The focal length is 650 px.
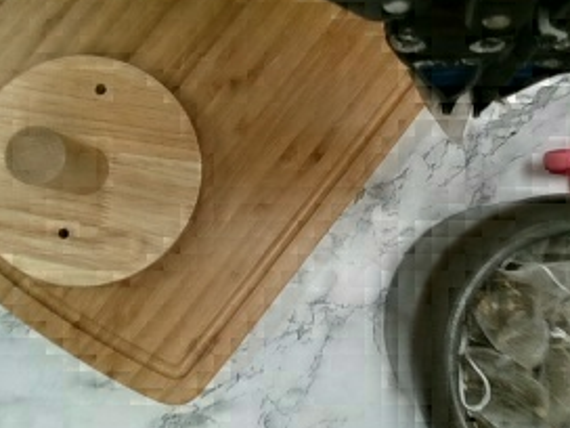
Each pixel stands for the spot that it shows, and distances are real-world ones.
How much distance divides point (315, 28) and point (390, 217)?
0.447ft

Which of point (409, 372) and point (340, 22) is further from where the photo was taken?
point (340, 22)

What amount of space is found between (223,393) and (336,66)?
0.23 meters

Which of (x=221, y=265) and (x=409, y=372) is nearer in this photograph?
(x=409, y=372)

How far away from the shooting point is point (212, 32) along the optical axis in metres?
0.43

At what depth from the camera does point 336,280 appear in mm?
437

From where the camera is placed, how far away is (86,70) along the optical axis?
412 mm

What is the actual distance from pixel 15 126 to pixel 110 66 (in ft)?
0.22

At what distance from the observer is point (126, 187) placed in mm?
405

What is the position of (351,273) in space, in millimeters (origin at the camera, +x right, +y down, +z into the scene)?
(45, 41, 437)

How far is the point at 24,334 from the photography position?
444 mm

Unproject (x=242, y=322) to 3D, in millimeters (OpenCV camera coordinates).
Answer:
(-27, 69, 419)

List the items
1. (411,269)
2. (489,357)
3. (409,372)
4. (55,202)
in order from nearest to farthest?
(489,357), (409,372), (411,269), (55,202)

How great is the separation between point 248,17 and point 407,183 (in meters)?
0.15

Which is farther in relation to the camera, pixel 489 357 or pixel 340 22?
pixel 340 22

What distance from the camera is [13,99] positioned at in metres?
0.41

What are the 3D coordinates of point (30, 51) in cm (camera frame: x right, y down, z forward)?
(-16.5, -10.6, 44.2)

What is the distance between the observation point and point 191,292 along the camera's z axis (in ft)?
1.39

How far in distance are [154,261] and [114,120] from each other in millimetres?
89

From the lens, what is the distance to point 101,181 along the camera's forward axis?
401 millimetres

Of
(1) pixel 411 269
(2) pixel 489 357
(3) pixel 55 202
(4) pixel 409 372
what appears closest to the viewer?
(2) pixel 489 357

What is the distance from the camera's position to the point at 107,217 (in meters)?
0.40

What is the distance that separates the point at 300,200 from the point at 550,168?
0.16 m
